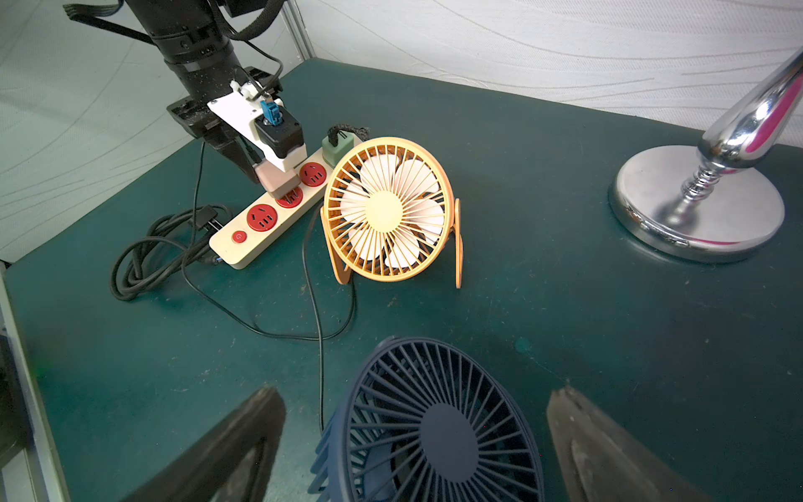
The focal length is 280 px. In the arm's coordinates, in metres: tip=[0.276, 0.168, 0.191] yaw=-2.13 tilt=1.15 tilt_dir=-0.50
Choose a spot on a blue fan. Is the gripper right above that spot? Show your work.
Blue fan: at (433, 434)
Spot straight below the gripper: (430, 440)
Gap right in the image ≈ 0.002 m
Gap up in the image ≈ 0.004 m
Image right, in the arm's axes = (cos(yaw), sin(yaw)) = (cos(-2.13), sin(-2.13)) = (-0.531, -0.848)
Image up, in the arm's axes = (-sin(yaw), cos(yaw)) = (0.848, -0.531)
Move = gap right × image right + gap up × image up = 0.002 × (-0.531, -0.848) + 0.004 × (0.848, -0.531) = (0.002, -0.004) m
New position = tip + move = (0.276, 0.168) + (0.002, -0.004) = (0.278, 0.164) m
Distance to move = √(0.002² + (-0.004)²) = 0.004 m
Lined up (within 0.02 m)? 0.004 < 0.02, so yes
